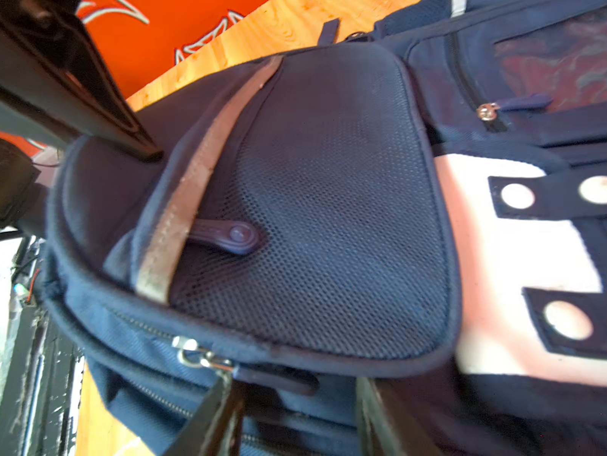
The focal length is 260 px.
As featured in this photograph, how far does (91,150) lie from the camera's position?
0.095 metres

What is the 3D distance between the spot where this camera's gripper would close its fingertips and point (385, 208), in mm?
68

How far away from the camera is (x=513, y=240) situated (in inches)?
4.32

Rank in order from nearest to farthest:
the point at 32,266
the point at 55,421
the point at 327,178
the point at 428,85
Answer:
the point at 327,178
the point at 428,85
the point at 55,421
the point at 32,266

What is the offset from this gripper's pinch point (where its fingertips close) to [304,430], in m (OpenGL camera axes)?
(0.003, -0.018, 0.005)

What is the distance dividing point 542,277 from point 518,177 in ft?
0.158

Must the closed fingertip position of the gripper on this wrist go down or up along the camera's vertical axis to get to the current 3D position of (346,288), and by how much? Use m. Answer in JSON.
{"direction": "up", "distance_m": 0.029}

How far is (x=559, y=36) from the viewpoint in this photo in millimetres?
174

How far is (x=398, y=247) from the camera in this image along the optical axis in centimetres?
9.7

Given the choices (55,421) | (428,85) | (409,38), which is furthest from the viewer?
(55,421)

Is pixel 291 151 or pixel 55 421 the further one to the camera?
pixel 55 421

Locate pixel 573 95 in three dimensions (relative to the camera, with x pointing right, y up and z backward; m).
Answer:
(0.163, 0.075, -0.153)

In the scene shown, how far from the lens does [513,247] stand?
10.8 cm

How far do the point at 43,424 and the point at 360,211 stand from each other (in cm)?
37.3

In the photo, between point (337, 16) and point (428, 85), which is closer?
point (428, 85)

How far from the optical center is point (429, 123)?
157 mm

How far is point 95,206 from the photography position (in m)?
0.083

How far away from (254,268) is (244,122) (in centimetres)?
8.4

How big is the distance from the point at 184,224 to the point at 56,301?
6.5 cm

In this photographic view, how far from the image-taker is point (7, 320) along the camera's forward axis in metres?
0.342

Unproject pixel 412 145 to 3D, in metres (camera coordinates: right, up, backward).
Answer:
(0.057, 0.041, -0.133)

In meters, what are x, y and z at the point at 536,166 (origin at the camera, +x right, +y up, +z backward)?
(0.116, 0.029, -0.128)

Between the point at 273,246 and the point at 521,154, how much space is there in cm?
13.6

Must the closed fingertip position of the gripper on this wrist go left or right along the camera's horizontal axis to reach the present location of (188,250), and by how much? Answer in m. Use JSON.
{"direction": "left", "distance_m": 0.035}

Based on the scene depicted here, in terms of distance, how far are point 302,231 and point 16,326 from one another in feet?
1.507

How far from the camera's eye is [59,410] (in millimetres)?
257

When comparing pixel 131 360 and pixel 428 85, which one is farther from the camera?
pixel 428 85
